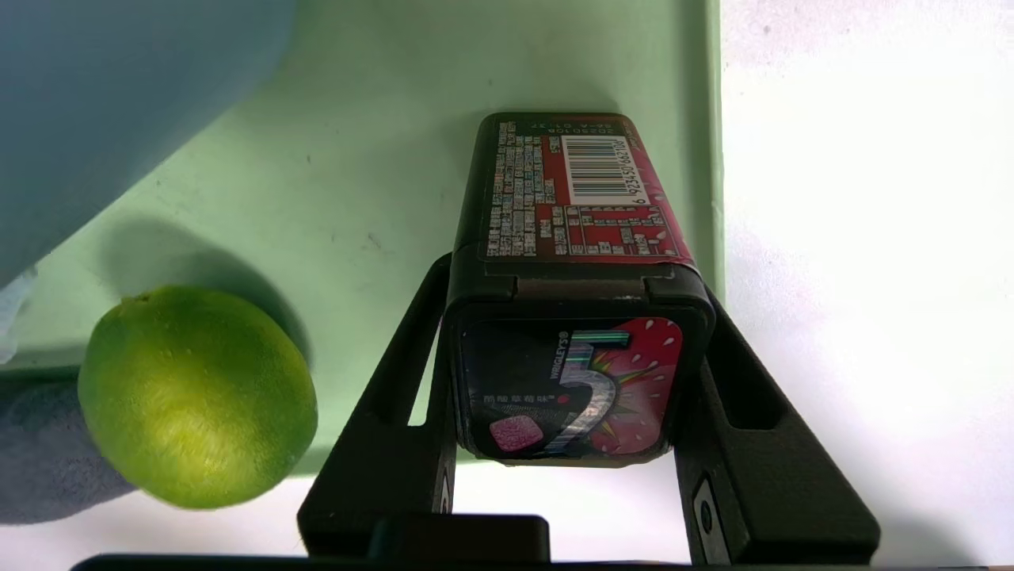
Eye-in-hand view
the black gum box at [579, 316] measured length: 8.7 cm.
